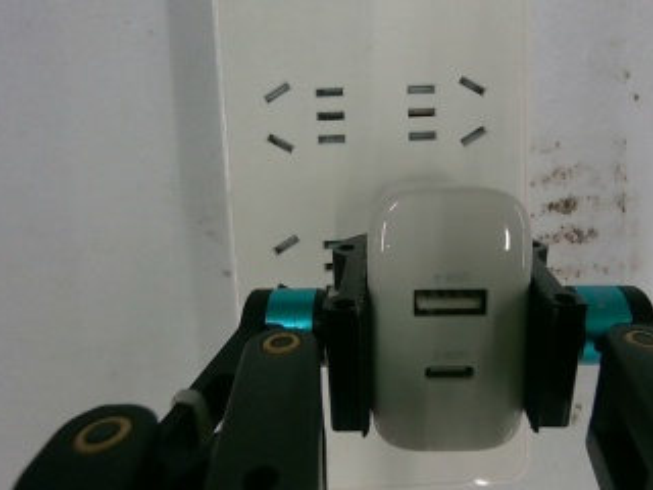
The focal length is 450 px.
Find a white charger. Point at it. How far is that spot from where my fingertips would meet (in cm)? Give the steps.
Where the fingertips would meet: at (424, 270), depth ≈ 11.2 cm
White charger: at (451, 233), depth ≈ 8.2 cm
Ahead = object depth − fingertip depth = 8.2 − 11.2 = -3.0 cm
Right of the fingertips ≈ 0.3 cm
Down from the fingertips ≈ -0.8 cm
Total distance = √(ahead² + right² + down²) = √((-3.0)² + 0.3² + (-0.8)²) = 3.1 cm
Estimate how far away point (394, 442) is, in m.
0.089
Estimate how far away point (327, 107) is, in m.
0.123
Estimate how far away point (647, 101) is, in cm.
15.3
